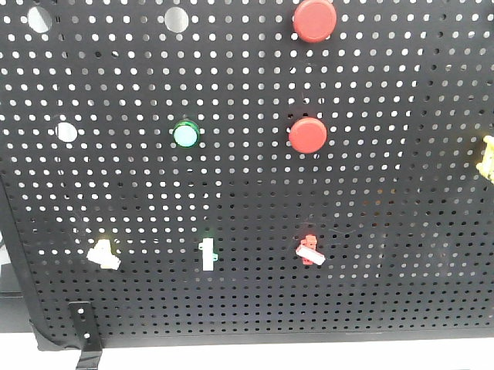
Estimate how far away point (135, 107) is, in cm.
39.3
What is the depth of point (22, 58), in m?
0.368
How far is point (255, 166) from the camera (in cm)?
42.7
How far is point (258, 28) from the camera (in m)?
0.364
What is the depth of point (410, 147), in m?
0.428
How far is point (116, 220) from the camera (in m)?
0.453
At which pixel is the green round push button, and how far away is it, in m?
(186, 133), 0.393 m
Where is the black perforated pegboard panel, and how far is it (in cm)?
(169, 166), 42.3 cm
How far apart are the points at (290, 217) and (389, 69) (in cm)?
19.6
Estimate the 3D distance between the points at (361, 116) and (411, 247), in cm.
19.5
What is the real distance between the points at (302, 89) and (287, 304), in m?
0.293
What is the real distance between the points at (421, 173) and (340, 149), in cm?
10.6
